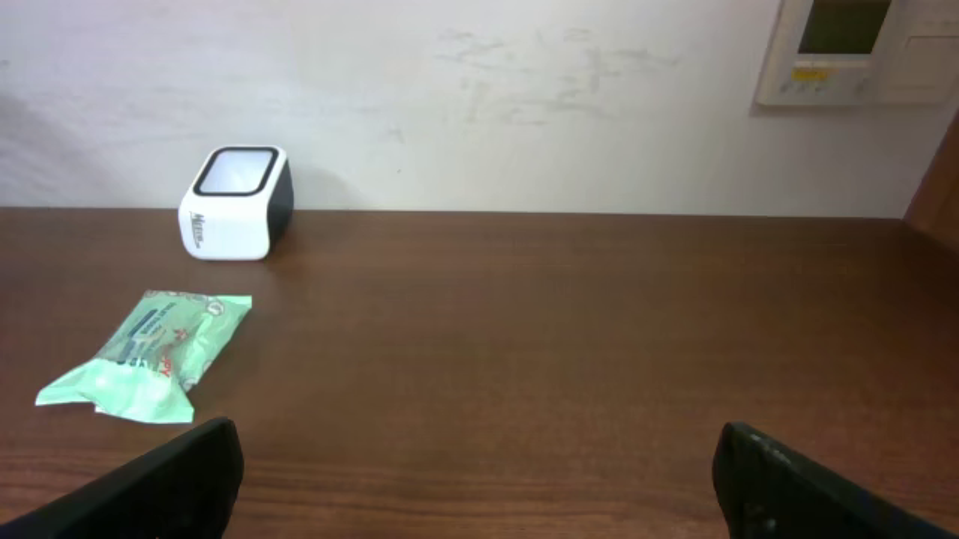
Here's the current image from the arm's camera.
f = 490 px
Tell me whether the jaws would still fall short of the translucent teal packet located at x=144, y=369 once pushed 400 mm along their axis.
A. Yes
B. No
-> B
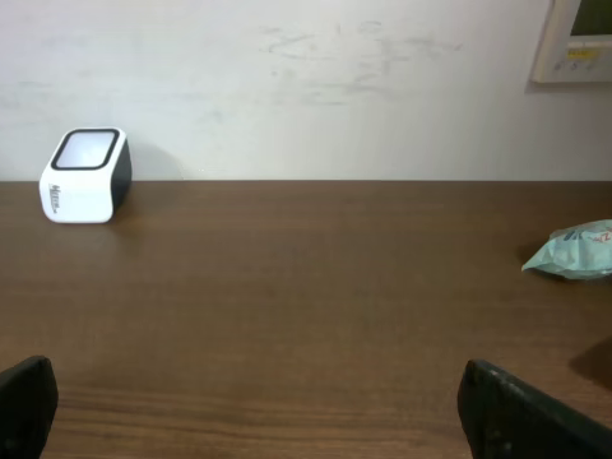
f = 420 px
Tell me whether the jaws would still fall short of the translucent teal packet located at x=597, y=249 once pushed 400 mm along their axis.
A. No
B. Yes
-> A
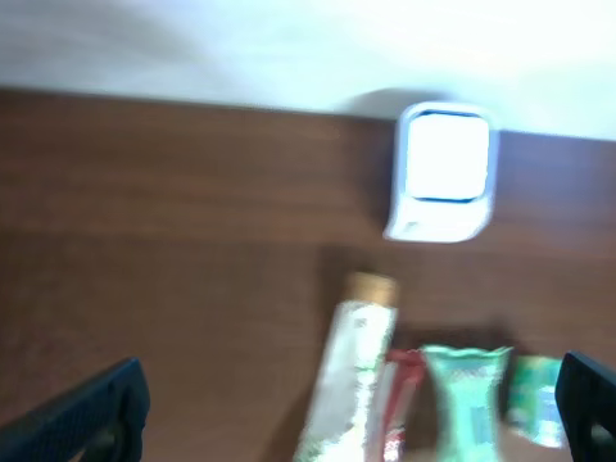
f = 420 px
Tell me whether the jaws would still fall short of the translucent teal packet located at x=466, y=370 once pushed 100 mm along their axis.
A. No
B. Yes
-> B
